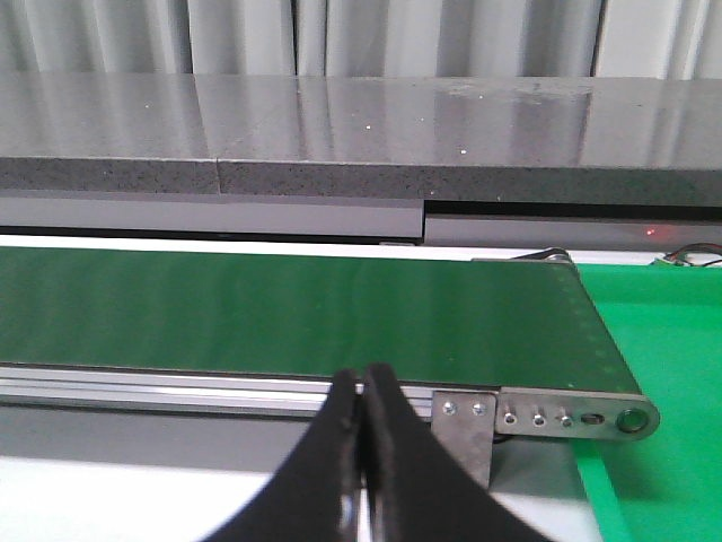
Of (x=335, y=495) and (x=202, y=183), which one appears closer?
(x=335, y=495)

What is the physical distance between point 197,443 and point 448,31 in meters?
1.05

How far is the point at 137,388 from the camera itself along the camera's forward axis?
12.22 inches

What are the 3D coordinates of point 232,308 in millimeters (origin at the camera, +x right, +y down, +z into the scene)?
(-81, 33, 363)

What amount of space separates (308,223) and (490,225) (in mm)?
201

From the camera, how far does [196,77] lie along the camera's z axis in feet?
3.83

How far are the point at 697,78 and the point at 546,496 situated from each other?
1.08m

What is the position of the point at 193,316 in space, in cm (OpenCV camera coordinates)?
(-10.5, 3.7, 35.5)

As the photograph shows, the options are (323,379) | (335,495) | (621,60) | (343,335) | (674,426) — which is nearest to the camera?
(335,495)

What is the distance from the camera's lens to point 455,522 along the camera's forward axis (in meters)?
0.06

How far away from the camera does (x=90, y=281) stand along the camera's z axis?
398 mm

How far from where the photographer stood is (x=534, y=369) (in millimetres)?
304

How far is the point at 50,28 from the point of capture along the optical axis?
1.24 metres

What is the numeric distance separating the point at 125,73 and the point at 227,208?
760mm

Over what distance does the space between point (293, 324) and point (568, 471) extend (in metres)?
0.18

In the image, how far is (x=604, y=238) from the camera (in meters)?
0.60

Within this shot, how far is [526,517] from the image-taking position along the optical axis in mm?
303

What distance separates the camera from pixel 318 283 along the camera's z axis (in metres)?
0.39

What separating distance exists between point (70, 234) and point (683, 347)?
0.64 metres

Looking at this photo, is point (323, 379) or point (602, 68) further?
point (602, 68)

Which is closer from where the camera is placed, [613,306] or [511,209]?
[613,306]

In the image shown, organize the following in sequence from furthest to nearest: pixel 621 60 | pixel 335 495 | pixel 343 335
pixel 621 60, pixel 343 335, pixel 335 495

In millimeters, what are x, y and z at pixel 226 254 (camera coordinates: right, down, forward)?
(-103, -3, 437)
